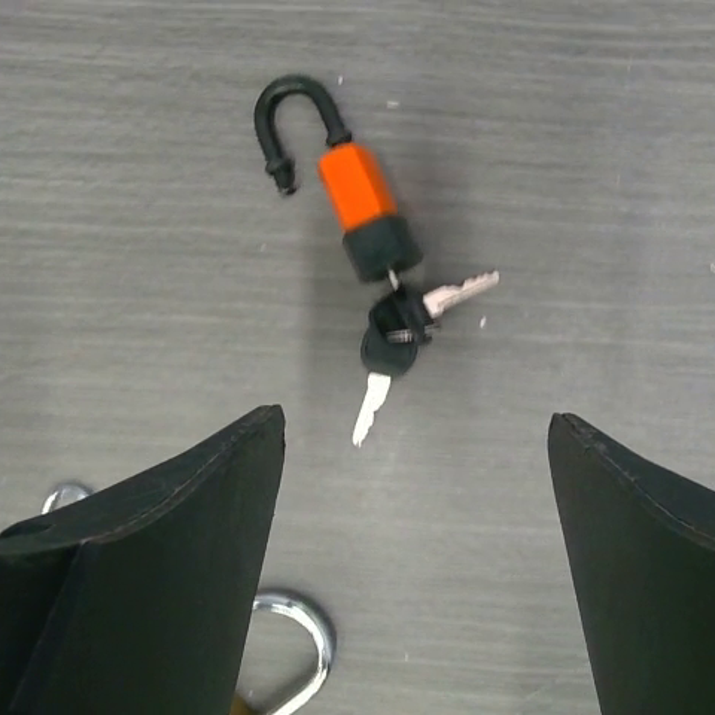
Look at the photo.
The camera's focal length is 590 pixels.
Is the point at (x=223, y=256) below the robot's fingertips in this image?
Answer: No.
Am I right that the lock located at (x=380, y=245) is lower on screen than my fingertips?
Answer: No.
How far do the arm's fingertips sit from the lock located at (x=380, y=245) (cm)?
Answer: About 6.7cm straight-line.
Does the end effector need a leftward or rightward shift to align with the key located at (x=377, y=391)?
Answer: Should be left.
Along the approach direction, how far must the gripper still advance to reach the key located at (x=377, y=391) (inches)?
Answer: Around 2.4in forward.
